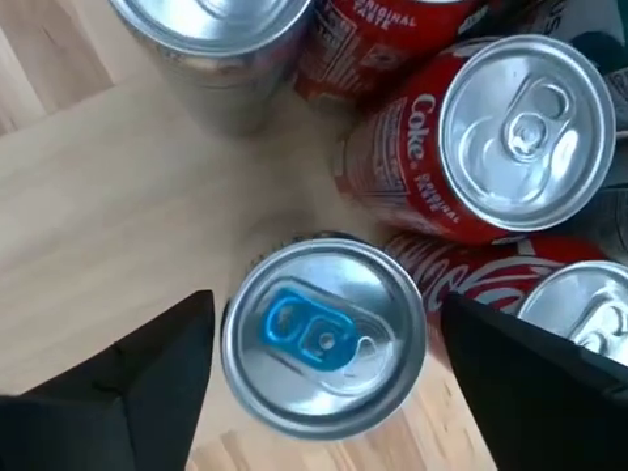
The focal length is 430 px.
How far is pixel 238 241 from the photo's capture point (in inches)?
9.18

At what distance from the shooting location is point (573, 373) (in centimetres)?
6.6

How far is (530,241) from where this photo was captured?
0.137m

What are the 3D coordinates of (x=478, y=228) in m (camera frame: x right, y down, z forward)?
(0.048, -0.002, 0.127)

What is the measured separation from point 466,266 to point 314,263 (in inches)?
2.64

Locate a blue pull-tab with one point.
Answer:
(321, 331)

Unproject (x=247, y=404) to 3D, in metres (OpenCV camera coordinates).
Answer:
(-0.016, 0.042, 0.104)

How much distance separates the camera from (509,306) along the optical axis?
127 millimetres

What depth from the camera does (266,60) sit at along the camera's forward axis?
11.1cm

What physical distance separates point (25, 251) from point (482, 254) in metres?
0.220

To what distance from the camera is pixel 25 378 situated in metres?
0.220

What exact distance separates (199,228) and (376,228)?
0.099 m

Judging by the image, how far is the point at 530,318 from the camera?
12.6 centimetres

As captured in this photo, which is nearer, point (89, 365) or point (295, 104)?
point (89, 365)

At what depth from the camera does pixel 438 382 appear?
1.000 feet

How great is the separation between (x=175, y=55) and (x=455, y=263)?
0.114 m

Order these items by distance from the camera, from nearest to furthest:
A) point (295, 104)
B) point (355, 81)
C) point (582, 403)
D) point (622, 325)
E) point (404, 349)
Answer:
point (582, 403) → point (404, 349) → point (622, 325) → point (355, 81) → point (295, 104)

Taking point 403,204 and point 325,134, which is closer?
point 403,204
